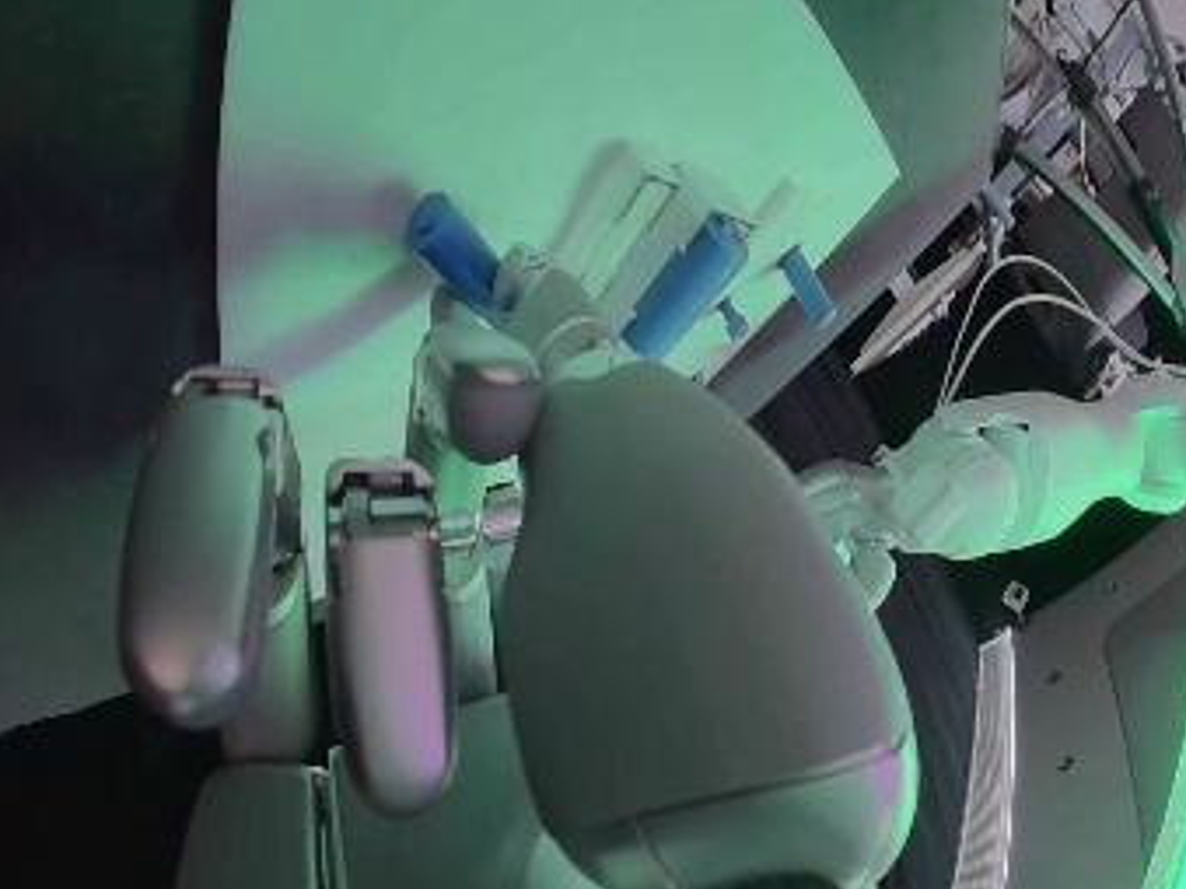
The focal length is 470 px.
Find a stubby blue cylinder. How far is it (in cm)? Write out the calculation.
Location: (439, 229)
Edge pixels: (414, 208), (491, 284)
Size in the image = sqrt((491 - 414)^2 + (284 - 208)^2) = 108 px
Physical size ≈ 2.7 cm
Depth = focal length * physical size / size in the image = 470 * 2.7 / 108 = 11.8 cm
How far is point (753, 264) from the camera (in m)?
0.248
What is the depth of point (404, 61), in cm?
8.5
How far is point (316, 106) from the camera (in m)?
0.082
